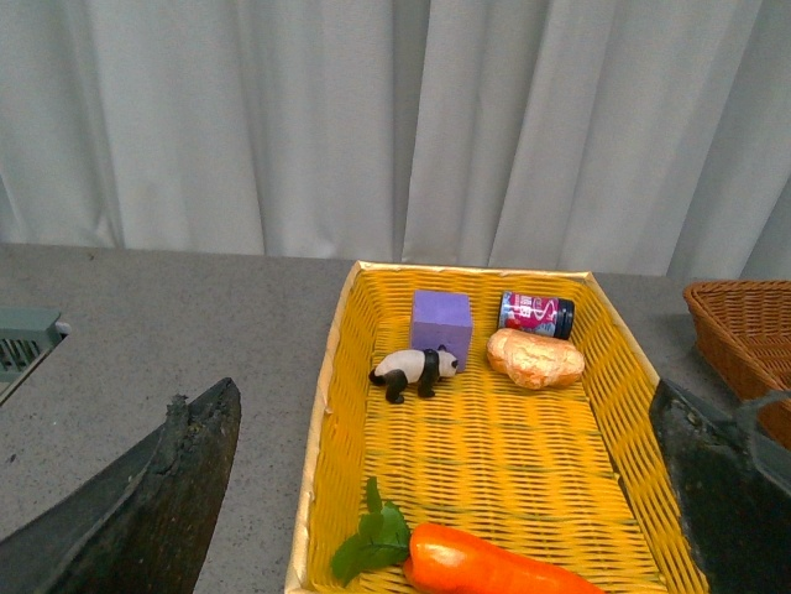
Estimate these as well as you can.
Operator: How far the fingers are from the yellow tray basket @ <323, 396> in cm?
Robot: 30.3 cm
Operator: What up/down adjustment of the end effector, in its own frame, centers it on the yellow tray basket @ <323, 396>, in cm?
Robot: down by 19.3 cm
